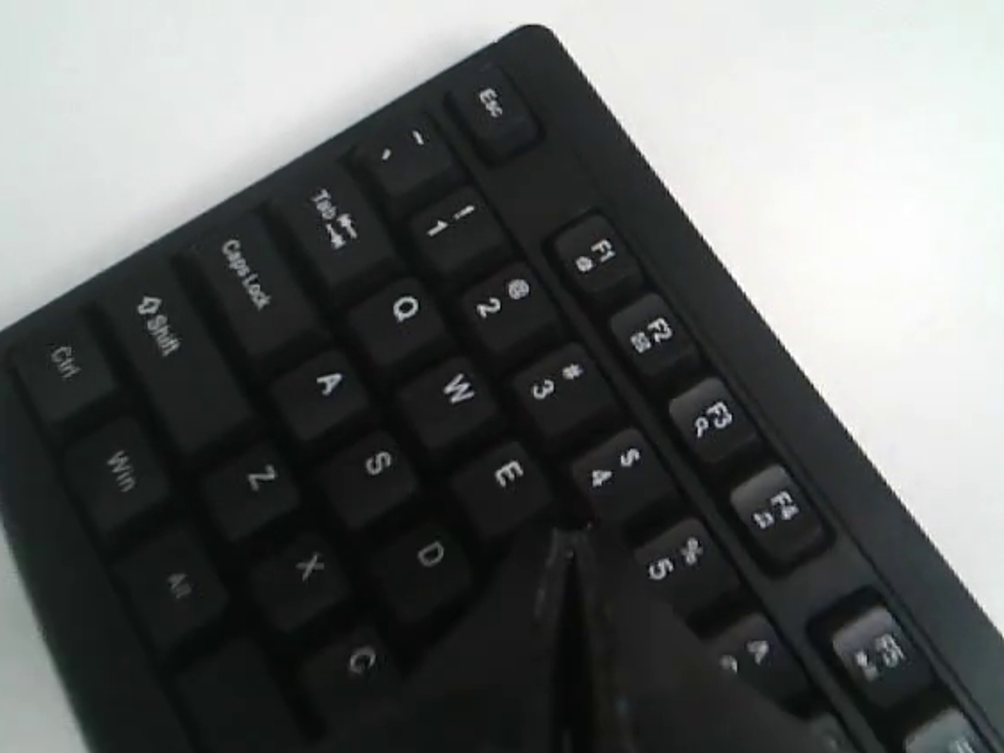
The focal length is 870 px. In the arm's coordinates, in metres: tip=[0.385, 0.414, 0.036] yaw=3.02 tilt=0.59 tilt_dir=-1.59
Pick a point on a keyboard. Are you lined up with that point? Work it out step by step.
Keyboard: at (280, 437)
Where the gripper would land: (573, 630)
Gap right in the picture ≈ -0.053 m
Gap up in the picture ≈ 0.033 m
Picture right, in the arm's axes = (cos(yaw), sin(yaw)) = (cos(3.02), sin(3.02)) = (-0.993, 0.121)
Picture up, in the arm's axes = (-sin(yaw), cos(yaw)) = (-0.121, -0.993)
Move = gap right × picture right + gap up × picture up = -0.053 × (-0.993, 0.121) + 0.033 × (-0.121, -0.993) = (0.049, -0.039) m
New position = tip + move = (0.385, 0.414) + (0.049, -0.039) = (0.434, 0.375) m
Length of the move = √(0.049² + (-0.039)²) = 0.063 m
Lined up (within 0.02 m)? 0.063 ≥ 0.02, so no
